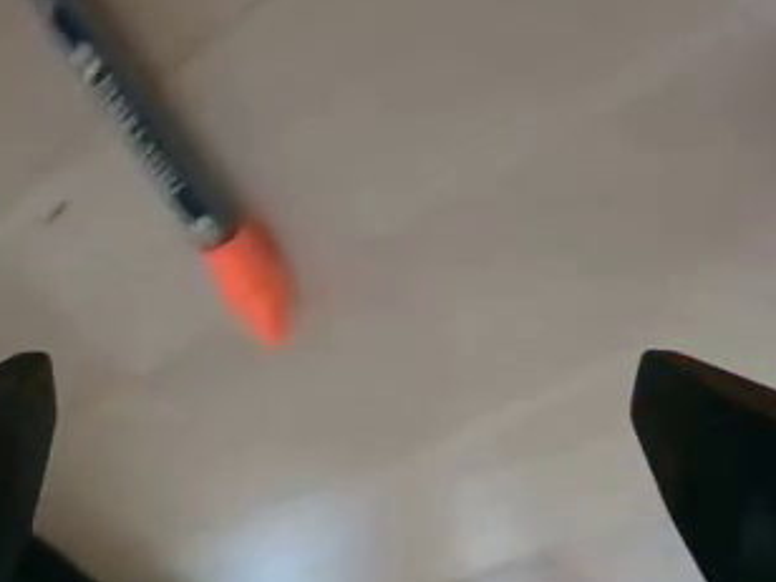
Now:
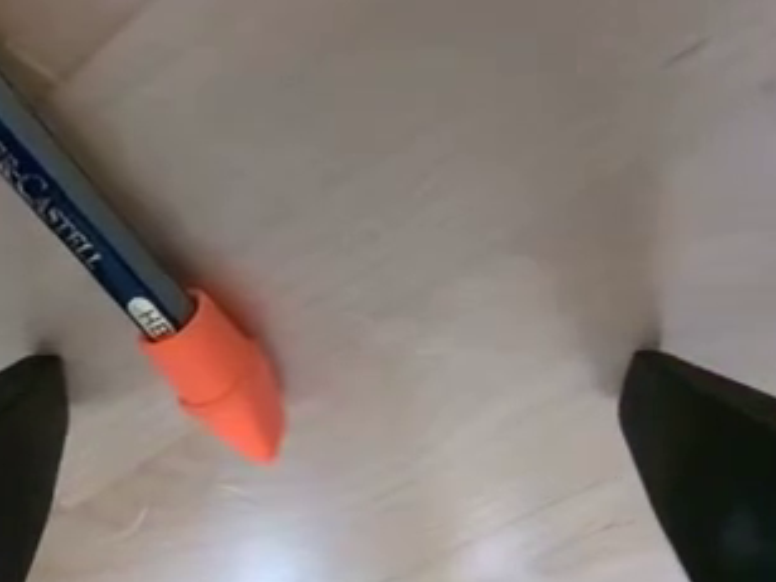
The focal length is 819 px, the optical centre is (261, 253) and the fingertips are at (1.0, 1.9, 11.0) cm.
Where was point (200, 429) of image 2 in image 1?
[229, 316]
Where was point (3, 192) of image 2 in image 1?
[122, 143]
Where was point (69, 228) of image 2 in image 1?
[165, 166]
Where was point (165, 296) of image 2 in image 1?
[221, 220]
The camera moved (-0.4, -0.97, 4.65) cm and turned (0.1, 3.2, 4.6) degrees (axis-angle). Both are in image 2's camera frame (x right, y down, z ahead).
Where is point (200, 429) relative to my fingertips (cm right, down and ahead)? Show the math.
In image 1: (229, 316)
Lens distortion: small
Corrected for the turn = (229, 316) rotated by (-0.1, -3.2, -4.6) degrees = (188, 322)
Parallax in y = 322 - 429 = -107 px
Pixels from centre = 322 - 253 = 69 px
Depth = (focal length * move down - pixels from centre * move ahead) / parallax = (819 * (-0.97) - 69 * 4.65) / (-107) = (-794.43 - 320.85) / (-107) = -1115.28 / (-107) = 10.4 cm
Right of the camera = (x - centre x) * depth / focal length = (200 - 261) * 10.4 / 819 = -0.8 cm
Down from the camera = (y - centre y) * depth / focal length = (429 - 253) * 10.4 / 819 = 2.2 cm
From the fingertips = (right, down, depth) - fingertips = (-0.8, 2.2, 10.4) - (1.0, 1.9, 11.0) = (-1.8, 0.3, -0.6) cm
Is that point where the fingertips would close? yes
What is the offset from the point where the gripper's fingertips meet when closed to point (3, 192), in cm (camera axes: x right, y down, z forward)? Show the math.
In image 1: (122, 143)
Lens distortion: small
Corrected for the turn = (122, 143) rotated by (-0.1, -3.2, -4.6) degrees = (66, 157)
Parallax in x = 66 - 3 = 63 px
Pixels from centre = 66 - 261 = -195 px
Depth = (focal length * move right - pixels from centre * move ahead) / parallax = (819 * (-0.4) - (-195) * 4.65) / 63 = (-327.6 - (-906.75)) / 63 = 579.15 / 63 = 9.2 cm
Right of the camera = (x - centre x) * depth / focal length = (3 - 261) * 9.2 / 819 = -2.9 cm
Down from the camera = (y - centre y) * depth / focal length = (192 - 253) * 9.2 / 819 = -0.7 cm
From the fingertips = (right, down, depth) - fingertips = (-2.9, -0.7, 9.2) - (1.0, 1.9, 11.0) = (-3.9, -2.6, -1.8) cm
Is that point where the fingertips would close? no
